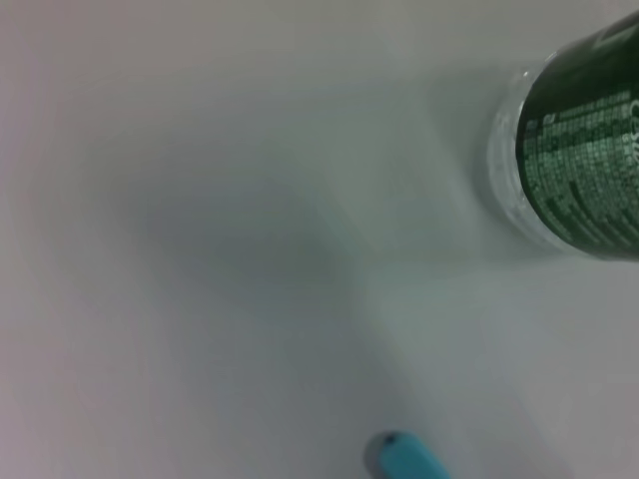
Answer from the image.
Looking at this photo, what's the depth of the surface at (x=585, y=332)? 19.0cm
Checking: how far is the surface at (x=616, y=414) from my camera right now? 19.2cm
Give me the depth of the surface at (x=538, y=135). 14.6cm
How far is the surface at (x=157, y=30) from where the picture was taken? 17.4cm
